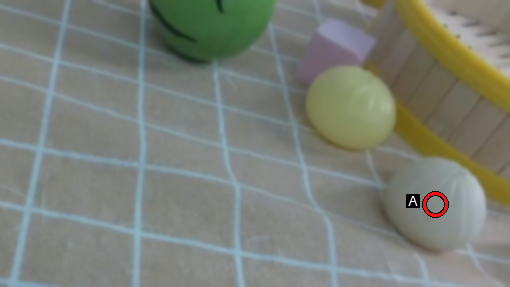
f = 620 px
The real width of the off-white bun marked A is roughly 5.4 cm.
